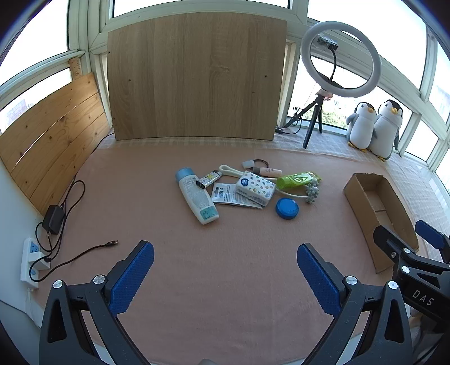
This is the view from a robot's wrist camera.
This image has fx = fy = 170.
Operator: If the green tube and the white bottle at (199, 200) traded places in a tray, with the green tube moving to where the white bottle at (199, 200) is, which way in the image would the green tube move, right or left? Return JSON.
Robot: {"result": "left"}
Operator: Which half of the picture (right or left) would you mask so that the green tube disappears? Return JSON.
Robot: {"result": "right"}
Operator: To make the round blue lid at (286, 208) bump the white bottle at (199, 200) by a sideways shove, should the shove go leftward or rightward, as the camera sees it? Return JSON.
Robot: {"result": "leftward"}
